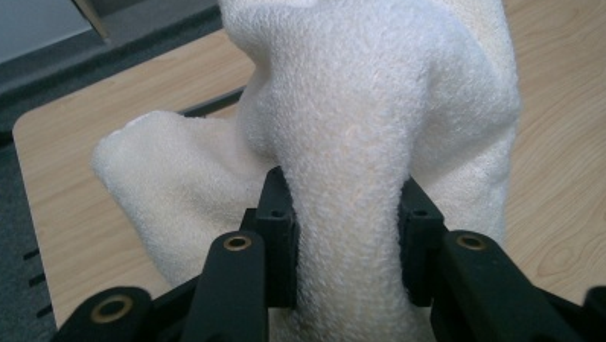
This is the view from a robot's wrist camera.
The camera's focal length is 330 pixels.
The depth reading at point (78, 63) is 47 in.
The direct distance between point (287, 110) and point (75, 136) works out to 16 in.
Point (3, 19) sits 43 in from the camera.
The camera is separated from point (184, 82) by 17 in.
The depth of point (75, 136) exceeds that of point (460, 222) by 11 in.
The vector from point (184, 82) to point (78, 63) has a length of 42 in.
